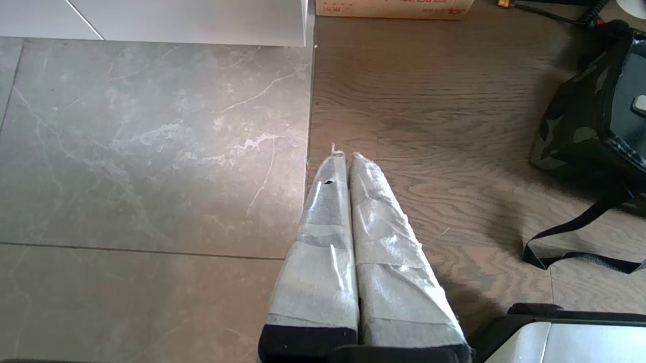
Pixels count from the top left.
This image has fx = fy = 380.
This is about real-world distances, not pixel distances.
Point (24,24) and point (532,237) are 95.1cm apart.
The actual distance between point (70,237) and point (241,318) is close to 34.5cm.
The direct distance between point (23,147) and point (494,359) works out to 86.0cm.
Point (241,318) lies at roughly 62.7cm from the camera.
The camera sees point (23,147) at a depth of 70.4cm.
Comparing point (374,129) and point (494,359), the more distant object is point (374,129).
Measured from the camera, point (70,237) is 65.9cm away.
